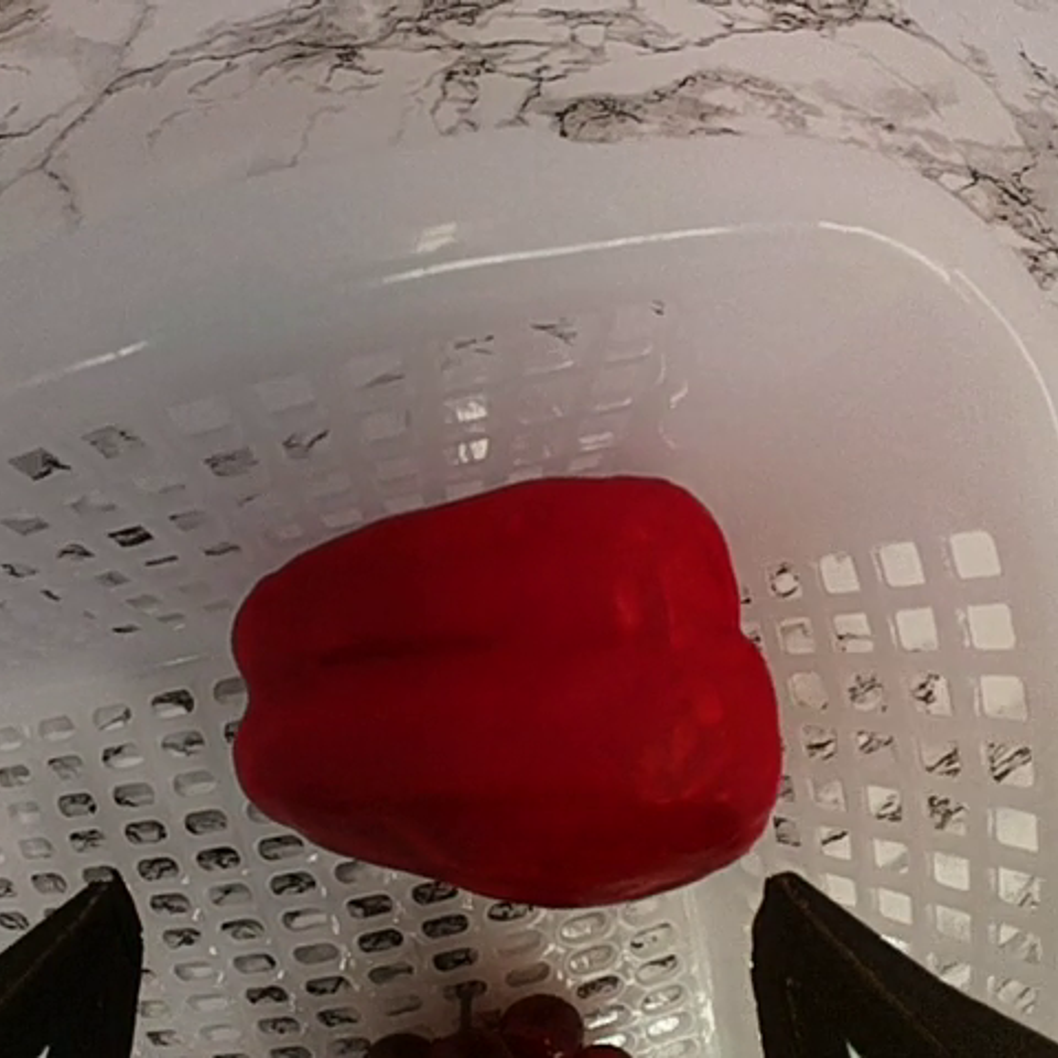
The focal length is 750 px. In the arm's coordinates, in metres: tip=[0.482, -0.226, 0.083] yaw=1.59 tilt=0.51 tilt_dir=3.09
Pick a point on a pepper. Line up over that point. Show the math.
Pepper: pixel (512, 686)
Going straight down, the gripper lands at: (441, 900)
Gap right in the image ≈ 0.011 m
Gap up in the image ≈ 0.034 m
Image right, in the arm's axes = (cos(yaw), sin(yaw)) = (cos(1.59), sin(1.59)) = (-0.019, 1.000)
Image up, in the arm's axes = (-sin(yaw), cos(yaw)) = (-1.000, -0.019)
Move = gap right * image right + gap up * image up = 0.011 * (-0.019, 1.000) + 0.034 * (-1.000, -0.019) = (-0.034, 0.010) m
Goal = tip + move = (0.482, -0.226) + (-0.034, 0.010) = (0.448, -0.216) m
Length of the move = sqrt((-0.034)^2 + 0.010^2) = 0.035 m
Lined up before moving (within 0.02 m)? 0.035 >= 0.02, so no
